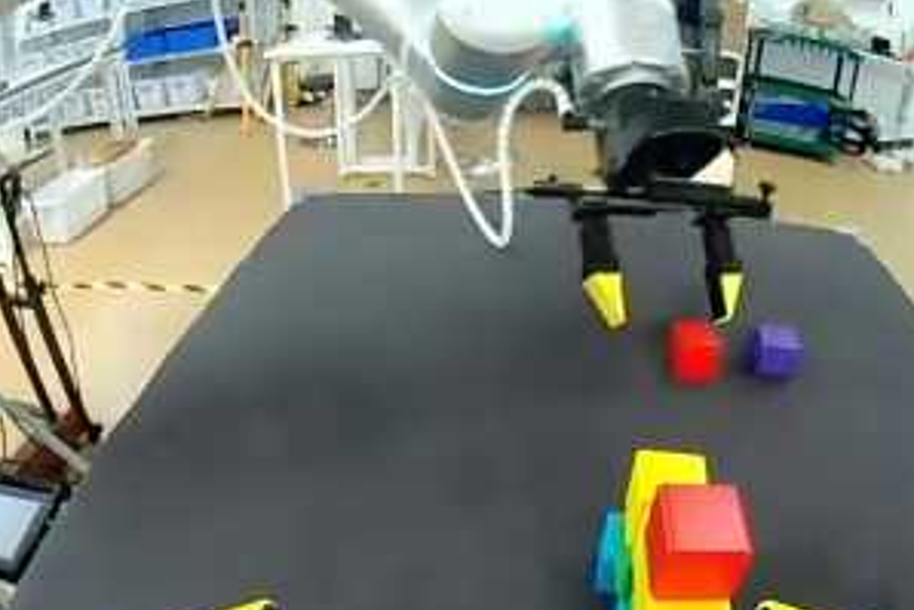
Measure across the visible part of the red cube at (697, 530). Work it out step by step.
Physical span ≈ 3.9 cm
Opposite edges: (697, 485), (697, 599)
Apparent span = 599 - 485 = 114 px
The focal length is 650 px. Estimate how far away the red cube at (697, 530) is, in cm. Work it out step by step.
Depth = focal length * physical span / apparent span = 650 * 3.9 / 114 = 22.2 cm
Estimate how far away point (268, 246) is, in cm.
60.3
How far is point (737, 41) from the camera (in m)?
3.45
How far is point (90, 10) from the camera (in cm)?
328.7
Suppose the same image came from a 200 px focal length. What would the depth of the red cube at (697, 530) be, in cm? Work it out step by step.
Depth = focal length * physical span / apparent span = 200 * 3.9 / 114 = 6.8 cm
